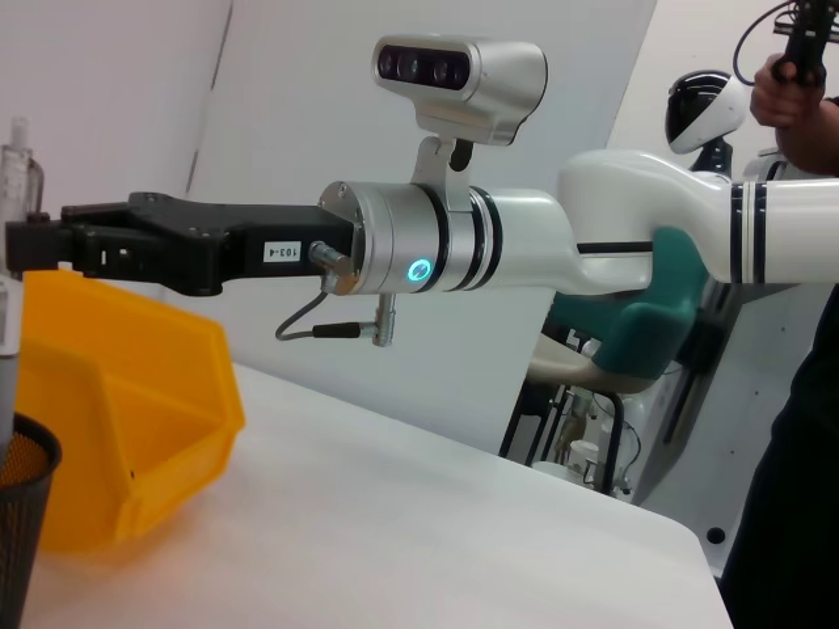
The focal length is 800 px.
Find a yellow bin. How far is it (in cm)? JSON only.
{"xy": [133, 395], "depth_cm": 54.0}
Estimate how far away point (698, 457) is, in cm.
203.3
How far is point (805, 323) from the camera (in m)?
1.946
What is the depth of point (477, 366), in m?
0.830
